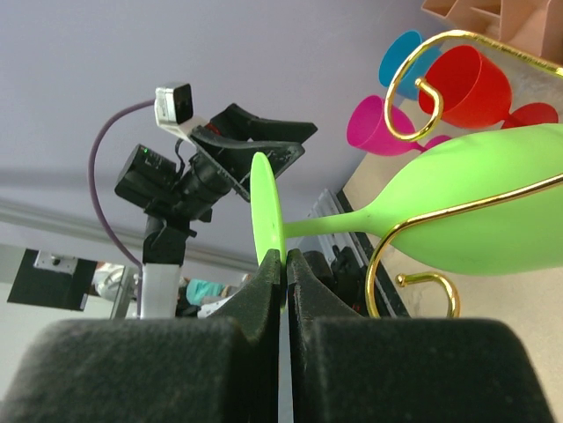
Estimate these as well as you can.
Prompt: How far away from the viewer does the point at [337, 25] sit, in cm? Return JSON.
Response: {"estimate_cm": 63.9}

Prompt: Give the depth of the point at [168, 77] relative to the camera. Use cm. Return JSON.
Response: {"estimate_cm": 64.0}

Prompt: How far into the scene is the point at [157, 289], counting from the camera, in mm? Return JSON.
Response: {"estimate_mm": 524}

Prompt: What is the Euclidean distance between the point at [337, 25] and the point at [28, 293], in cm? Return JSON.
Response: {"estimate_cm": 123.3}

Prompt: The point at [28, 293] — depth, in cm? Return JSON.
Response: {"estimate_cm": 113.0}

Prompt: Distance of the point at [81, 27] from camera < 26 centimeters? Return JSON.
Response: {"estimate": false}

